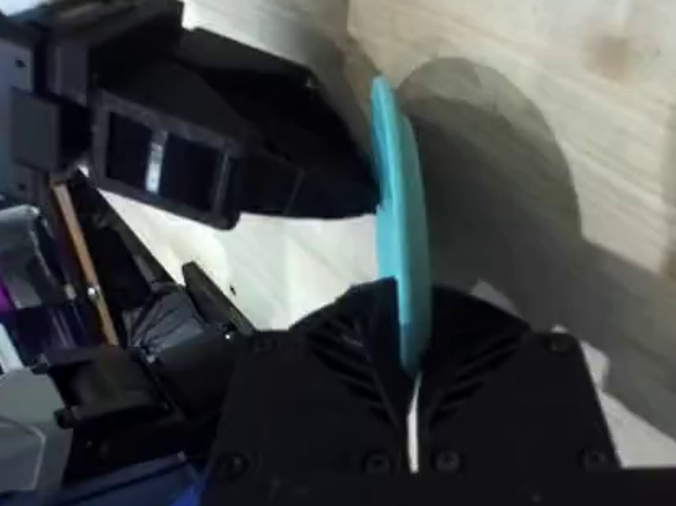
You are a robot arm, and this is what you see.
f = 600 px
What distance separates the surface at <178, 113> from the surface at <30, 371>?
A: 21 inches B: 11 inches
B
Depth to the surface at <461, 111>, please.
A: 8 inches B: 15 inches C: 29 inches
A
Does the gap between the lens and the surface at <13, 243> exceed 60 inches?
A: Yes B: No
A
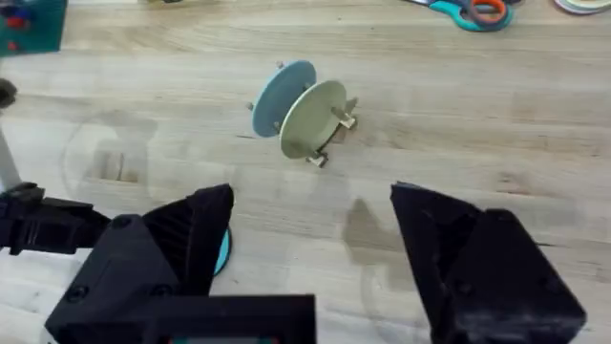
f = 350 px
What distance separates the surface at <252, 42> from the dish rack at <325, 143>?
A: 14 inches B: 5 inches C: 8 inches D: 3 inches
C
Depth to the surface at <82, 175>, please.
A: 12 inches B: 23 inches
B
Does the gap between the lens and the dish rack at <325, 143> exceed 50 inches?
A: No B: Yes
A
